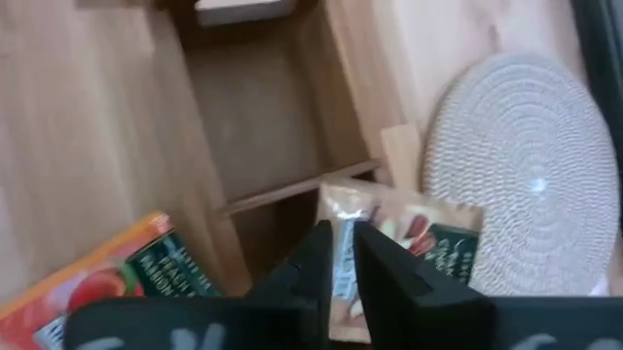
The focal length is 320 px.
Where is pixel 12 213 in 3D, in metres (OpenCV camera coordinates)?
(-0.123, 0.015, 0.129)

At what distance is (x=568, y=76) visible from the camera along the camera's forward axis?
245 millimetres

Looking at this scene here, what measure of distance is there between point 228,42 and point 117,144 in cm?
7.1

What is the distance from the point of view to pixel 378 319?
0.079 m

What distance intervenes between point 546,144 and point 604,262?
0.363 ft

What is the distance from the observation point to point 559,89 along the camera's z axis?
9.46 inches

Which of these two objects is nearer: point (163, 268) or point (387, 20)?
point (163, 268)

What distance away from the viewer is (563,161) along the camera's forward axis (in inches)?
9.39

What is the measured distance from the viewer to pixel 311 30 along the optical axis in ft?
0.473

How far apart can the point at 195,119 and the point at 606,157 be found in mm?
318

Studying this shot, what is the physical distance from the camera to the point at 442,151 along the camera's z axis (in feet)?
0.652

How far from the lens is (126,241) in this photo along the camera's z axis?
5.49 inches

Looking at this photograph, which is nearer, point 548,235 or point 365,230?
point 365,230

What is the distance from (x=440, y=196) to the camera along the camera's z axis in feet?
0.645

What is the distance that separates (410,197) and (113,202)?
0.422 feet

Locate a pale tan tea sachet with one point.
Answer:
[404,244]

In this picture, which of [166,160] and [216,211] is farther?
[166,160]

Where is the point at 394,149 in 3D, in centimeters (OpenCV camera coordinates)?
(5.1, -1.7, 19.5)
